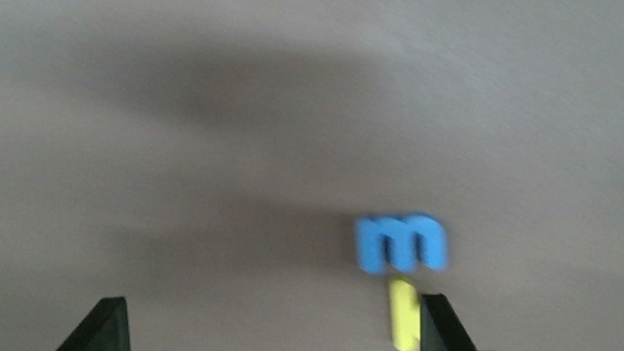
blue letter (x, y): (400, 244)
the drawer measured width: Not in this picture
